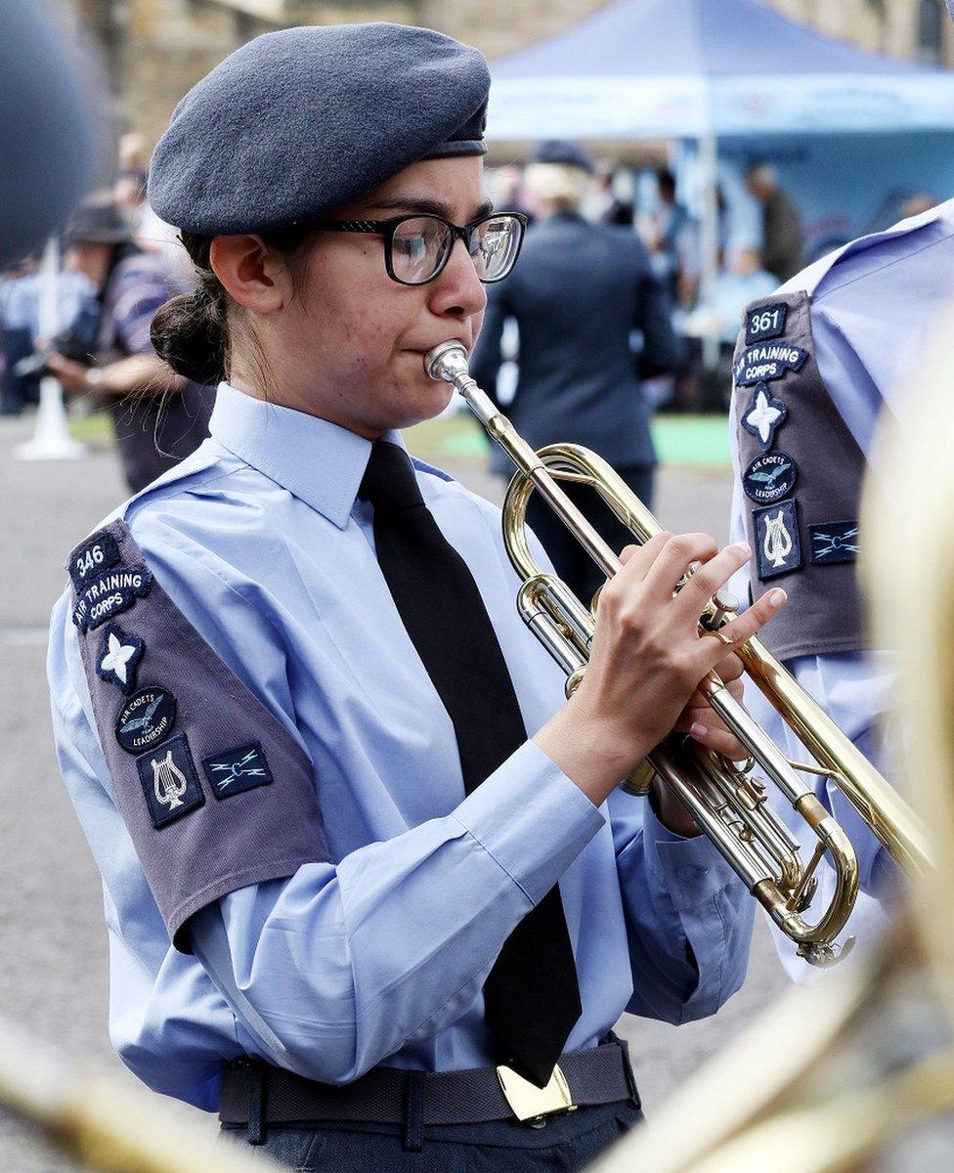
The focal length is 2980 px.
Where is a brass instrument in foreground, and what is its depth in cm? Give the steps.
Location: (686, 759)
Opposite edges: (428, 356), (850, 909)
Span in the image = √((850 − 428)² + (909 − 356)²) = 696 px
True span ≈ 45.3 cm
Depth = focal length × true span / span in the image = 2980 × 45.3 / 696 = 194.0 cm
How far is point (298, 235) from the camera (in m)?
1.95
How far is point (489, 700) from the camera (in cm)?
194.9
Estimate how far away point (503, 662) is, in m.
1.98
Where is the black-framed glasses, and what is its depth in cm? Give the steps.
Location: (437, 242)
Opposite edges: (312, 227), (519, 245)
Span in the image = √((519 − 312)² + (245 − 227)²) = 208 px
True span ≈ 13.6 cm
Depth = focal length × true span / span in the image = 2980 × 13.6 / 208 = 194.8 cm
